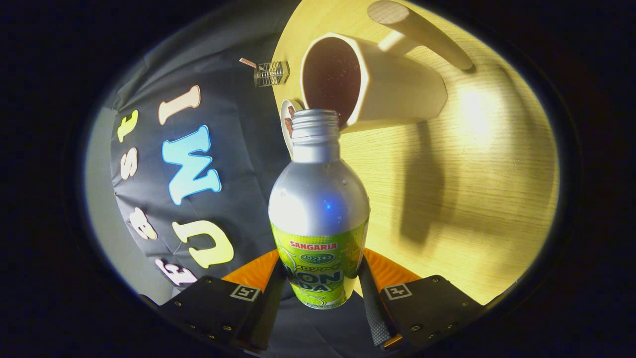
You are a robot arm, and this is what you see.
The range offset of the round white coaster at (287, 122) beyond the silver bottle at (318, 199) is 409 millimeters.
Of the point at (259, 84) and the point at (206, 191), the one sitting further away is the point at (206, 191).
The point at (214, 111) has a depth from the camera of 558 millimeters.
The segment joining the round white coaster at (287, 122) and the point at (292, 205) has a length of 489 millimeters.
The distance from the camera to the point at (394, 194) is 213 millimeters.
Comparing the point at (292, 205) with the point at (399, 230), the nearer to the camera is the point at (292, 205).
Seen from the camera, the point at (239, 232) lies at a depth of 653 millimeters.
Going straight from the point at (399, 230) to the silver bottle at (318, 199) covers 200 millimeters.
